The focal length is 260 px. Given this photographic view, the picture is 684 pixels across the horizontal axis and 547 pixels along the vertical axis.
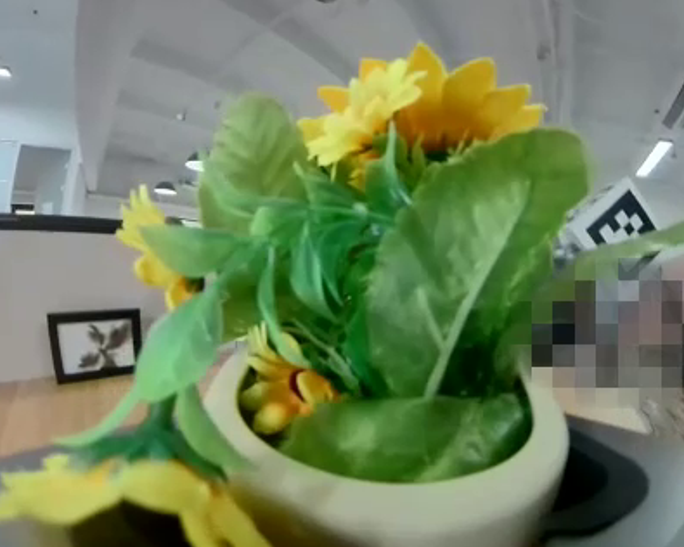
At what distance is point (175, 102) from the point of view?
3393 millimetres

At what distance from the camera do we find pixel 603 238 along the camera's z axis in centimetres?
11.7

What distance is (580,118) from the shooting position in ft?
8.182

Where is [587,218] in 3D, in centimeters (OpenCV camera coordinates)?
(15.4, -3.8, 12.2)

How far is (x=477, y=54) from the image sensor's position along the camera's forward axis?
7.711 ft

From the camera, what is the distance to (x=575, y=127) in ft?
8.858

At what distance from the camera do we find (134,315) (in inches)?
15.03

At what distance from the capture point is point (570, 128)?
2.756 metres

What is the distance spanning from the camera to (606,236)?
0.116m

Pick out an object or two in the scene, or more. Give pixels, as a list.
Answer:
- pale pot (407, 497)
